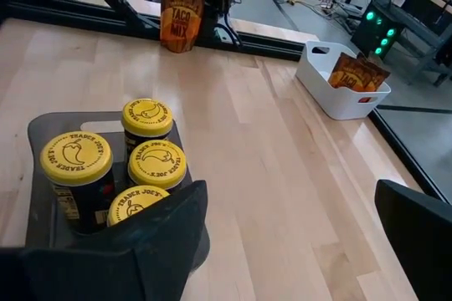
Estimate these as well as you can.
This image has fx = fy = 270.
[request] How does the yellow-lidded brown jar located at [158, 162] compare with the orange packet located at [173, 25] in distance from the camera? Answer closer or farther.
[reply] closer
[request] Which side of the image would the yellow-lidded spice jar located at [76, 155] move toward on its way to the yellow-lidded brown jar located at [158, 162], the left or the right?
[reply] right
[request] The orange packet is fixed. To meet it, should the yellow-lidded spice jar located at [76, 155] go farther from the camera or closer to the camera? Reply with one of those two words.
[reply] farther
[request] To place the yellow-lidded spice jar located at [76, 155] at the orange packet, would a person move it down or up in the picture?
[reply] up
